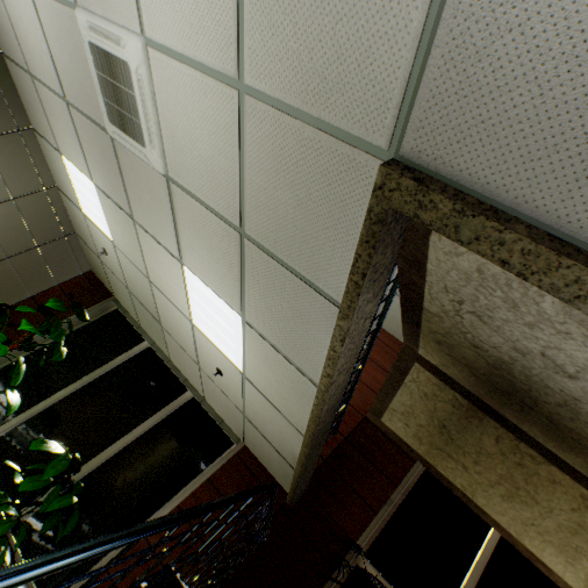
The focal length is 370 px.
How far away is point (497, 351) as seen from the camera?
256cm

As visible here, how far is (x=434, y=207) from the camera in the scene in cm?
148

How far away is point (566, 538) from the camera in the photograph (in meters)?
4.33

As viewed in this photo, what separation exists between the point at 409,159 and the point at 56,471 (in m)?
5.13

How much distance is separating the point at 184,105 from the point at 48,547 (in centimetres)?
556

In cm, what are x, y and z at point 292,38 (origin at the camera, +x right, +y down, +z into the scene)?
(-1, -114, 167)

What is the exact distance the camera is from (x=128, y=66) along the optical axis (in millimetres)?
2672

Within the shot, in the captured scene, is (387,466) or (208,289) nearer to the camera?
(208,289)

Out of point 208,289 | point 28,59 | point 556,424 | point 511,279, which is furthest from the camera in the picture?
point 28,59

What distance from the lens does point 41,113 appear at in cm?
497

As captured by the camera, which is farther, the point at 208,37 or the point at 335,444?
the point at 335,444

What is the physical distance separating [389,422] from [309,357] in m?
3.47

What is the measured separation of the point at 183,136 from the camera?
8.88 ft

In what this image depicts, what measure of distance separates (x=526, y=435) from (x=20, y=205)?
796 centimetres

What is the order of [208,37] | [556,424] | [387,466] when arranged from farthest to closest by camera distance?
1. [387,466]
2. [556,424]
3. [208,37]

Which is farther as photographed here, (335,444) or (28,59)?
(335,444)

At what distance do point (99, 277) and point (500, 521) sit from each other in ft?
26.1

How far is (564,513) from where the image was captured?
4175mm

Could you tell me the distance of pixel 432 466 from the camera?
18.1ft

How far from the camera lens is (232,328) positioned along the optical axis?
377cm

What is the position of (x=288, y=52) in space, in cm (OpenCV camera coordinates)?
(-3, -111, 171)

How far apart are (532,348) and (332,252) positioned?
125 cm

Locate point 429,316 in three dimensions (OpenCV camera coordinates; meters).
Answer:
(1.08, 0.18, 3.00)
